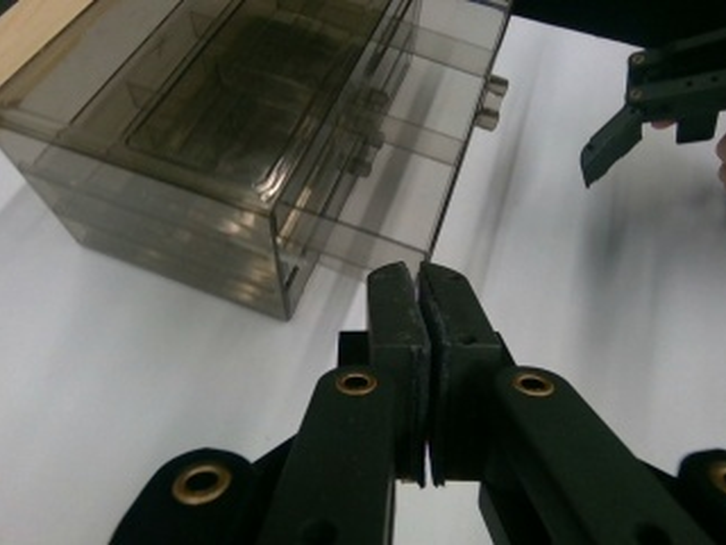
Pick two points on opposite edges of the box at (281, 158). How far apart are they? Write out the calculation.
True span ≈ 19.9 cm
Opposite edges: (12, 158), (459, 158)
Span in the image = 459 − 12 = 447 px
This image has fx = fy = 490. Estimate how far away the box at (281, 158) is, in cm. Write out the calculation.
Depth = focal length × true span ÷ span in the image = 490 × 19.9 ÷ 447 = 21.8 cm
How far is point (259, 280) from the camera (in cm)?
24.1
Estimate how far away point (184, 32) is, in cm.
29.7
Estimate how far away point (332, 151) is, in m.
0.245
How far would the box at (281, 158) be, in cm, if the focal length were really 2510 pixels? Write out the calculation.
Depth = focal length × true span ÷ span in the image = 2510 × 19.9 ÷ 447 = 111.7 cm
